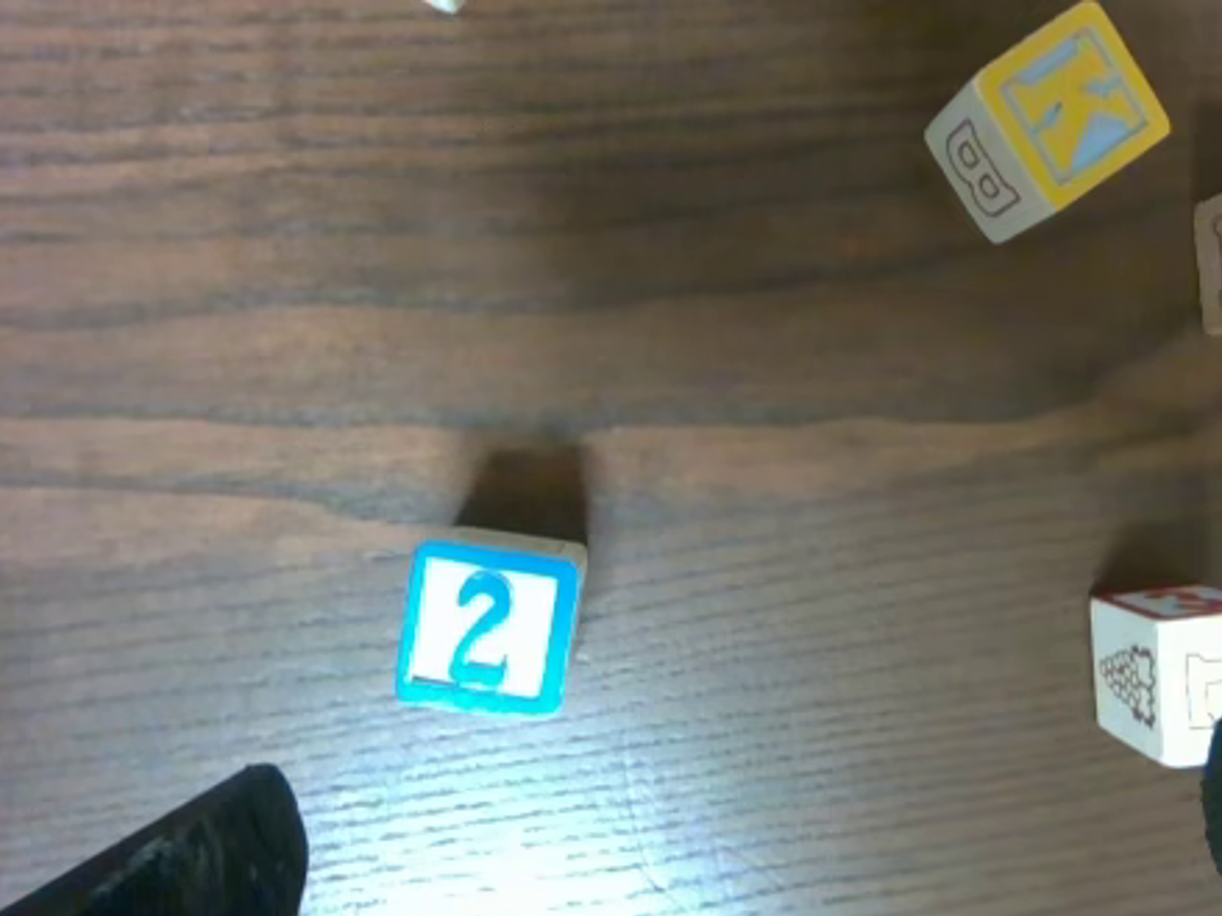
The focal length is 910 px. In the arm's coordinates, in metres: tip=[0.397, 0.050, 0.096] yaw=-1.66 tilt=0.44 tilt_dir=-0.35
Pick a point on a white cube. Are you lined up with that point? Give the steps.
White cube: at (1192, 669)
Spot straight below the gripper: (679, 657)
Offset right in the picture ~ 0.100 m
Offset up in the picture ~ 0.001 m
Picture right, in the arm's axes = (cos(yaw), sin(yaw)) = (cos(-1.66), sin(-1.66)) = (-0.089, -0.996)
Picture up, in the arm's axes = (-sin(yaw), cos(yaw)) = (0.996, -0.089)
Move = offset right * picture right + offset up * picture up = 0.100 * (-0.089, -0.996) + 0.001 * (0.996, -0.089) = (-0.008, -0.100) m
New position = tip + move = (0.397, 0.050) + (-0.008, -0.100) = (0.389, -0.050) m
Length of the move = sqrt((-0.008)**2 + (-0.100)**2) = 0.100 m
Lined up (within 0.02 m)? 0.100 >= 0.02, so no
